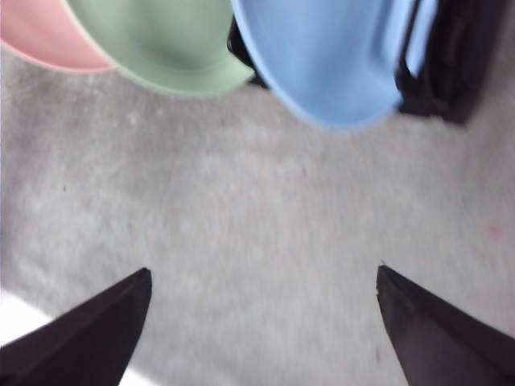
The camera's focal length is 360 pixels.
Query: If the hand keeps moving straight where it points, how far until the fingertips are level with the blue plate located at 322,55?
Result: roughly 6 inches
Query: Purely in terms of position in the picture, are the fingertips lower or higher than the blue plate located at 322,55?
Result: lower
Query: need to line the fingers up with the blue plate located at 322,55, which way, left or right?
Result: right
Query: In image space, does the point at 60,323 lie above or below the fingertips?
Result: below
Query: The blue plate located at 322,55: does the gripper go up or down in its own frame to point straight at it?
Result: up
